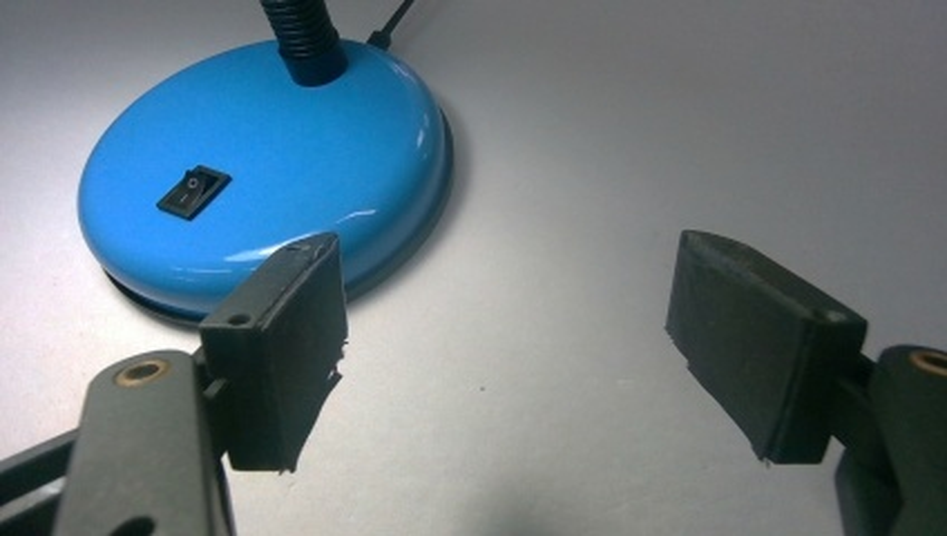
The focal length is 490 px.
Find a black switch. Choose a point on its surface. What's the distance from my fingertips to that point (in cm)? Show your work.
Where the fingertips would meet: at (511, 296), depth ≈ 11.2 cm
Black switch: at (202, 184), depth ≈ 16.6 cm
Ahead = object depth − fingertip depth = 16.6 − 11.2 = 5.4 cm
Right of the fingertips ≈ -10.2 cm
Down from the fingertips ≈ -3.5 cm
Total distance = √(ahead² + right² + down²) = √(5.4² + (-10.2)² + (-3.5)²) = 12.1 cm
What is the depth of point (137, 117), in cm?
19.2
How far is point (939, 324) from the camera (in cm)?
14.9
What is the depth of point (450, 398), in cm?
14.5
